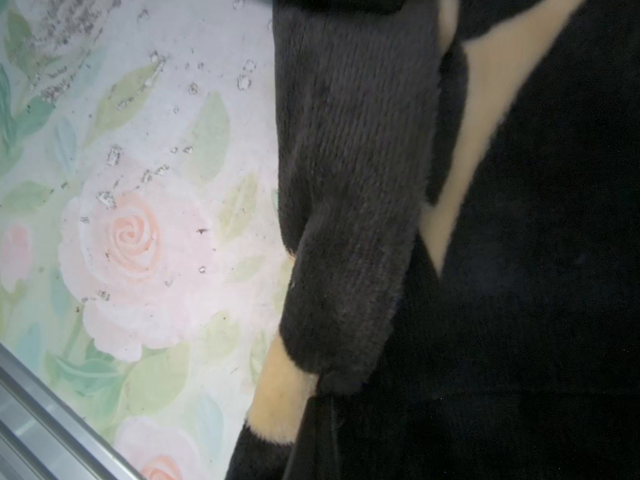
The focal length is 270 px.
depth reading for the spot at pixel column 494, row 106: 10 cm
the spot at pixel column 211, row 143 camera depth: 15 cm
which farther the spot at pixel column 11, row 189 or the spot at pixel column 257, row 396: The spot at pixel column 11, row 189
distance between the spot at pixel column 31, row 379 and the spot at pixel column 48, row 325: 4 cm
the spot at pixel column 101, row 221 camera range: 17 cm
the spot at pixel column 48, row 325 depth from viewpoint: 18 cm
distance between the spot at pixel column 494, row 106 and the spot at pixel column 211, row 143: 13 cm
